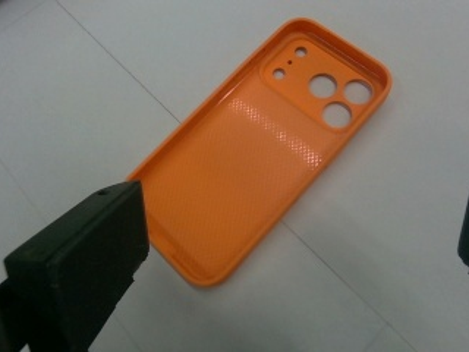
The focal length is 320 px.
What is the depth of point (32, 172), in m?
0.18
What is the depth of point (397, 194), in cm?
16.6
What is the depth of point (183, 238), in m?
0.17
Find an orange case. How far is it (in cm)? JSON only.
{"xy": [227, 172], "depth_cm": 17.4}
